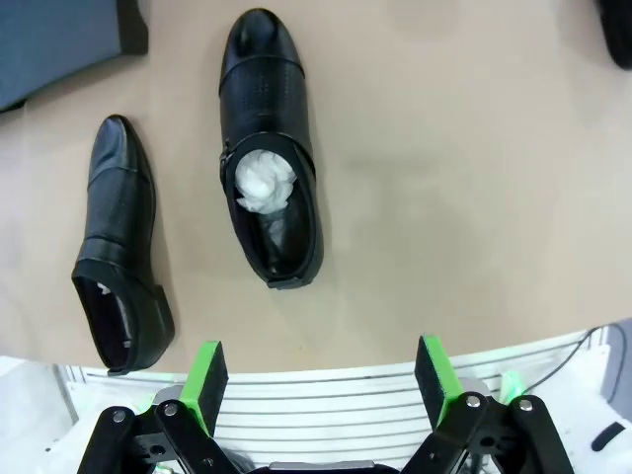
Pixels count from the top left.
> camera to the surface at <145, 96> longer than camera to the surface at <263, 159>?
Yes
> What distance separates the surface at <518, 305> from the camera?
36.3 centimetres
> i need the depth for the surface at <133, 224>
32.9 centimetres
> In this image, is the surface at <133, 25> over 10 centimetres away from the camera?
Yes
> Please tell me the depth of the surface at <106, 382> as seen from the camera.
57.8 centimetres
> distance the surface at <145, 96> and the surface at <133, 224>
15.0 centimetres
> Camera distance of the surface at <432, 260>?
36.1 centimetres
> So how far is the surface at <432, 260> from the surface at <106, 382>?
62.7 centimetres
